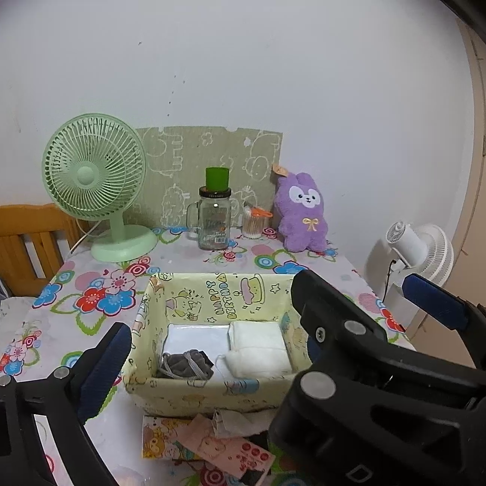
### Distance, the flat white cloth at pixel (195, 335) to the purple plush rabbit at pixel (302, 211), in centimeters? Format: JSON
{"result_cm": 38.7}

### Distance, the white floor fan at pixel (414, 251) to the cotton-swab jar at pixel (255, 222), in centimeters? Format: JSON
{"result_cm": 54.1}

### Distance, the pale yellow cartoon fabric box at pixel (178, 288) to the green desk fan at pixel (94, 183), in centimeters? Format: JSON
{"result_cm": 24.2}

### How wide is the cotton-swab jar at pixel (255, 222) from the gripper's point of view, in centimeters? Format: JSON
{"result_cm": 6.9}

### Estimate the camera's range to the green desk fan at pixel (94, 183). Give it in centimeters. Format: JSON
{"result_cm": 34.3}

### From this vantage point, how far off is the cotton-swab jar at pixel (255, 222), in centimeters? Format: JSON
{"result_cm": 56.8}

